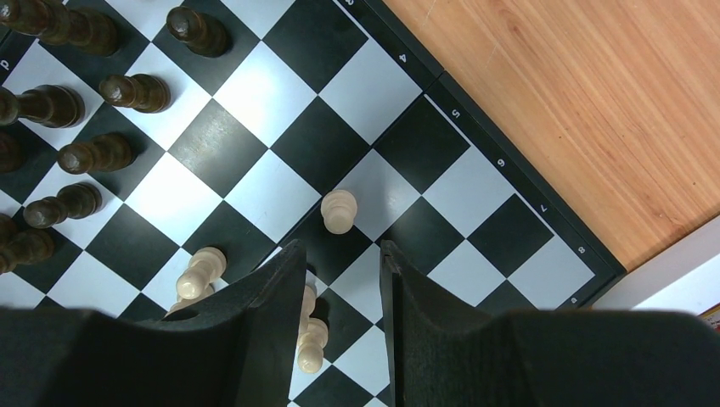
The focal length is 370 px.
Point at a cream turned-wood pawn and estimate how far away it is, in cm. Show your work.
Location: (208, 263)
Endpoints: (178, 294), (221, 252)
Apparent span = sqrt((221 - 178)^2 + (294 - 252)^2) = 60 px
Actual span: about 2.7 cm
Depth = focal length * actual span / apparent span = 370 * 2.7 / 60 = 16.7 cm
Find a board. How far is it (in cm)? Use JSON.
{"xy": [326, 109], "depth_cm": 15.8}
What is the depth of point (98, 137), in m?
0.15
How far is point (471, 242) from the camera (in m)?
0.18
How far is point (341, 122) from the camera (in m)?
0.16
